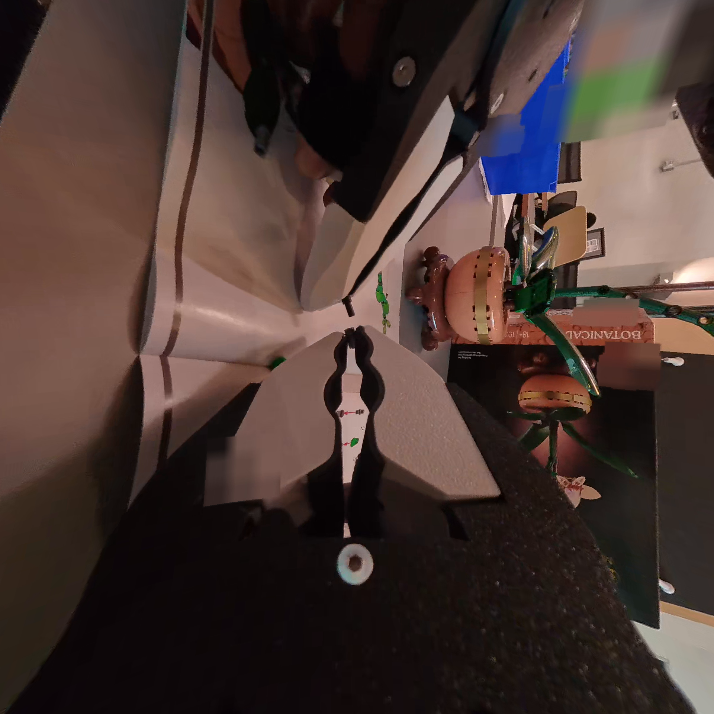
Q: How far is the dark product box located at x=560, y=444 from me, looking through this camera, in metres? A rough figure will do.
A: 0.30 metres
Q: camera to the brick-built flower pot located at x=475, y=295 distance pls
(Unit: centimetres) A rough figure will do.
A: 23 centimetres
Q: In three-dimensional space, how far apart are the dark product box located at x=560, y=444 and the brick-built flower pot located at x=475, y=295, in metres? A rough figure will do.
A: 0.19 metres
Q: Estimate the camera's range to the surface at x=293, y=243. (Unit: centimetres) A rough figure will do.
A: 14 centimetres
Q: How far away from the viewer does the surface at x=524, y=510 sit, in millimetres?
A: 61 millimetres
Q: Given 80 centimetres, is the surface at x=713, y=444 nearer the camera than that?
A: yes
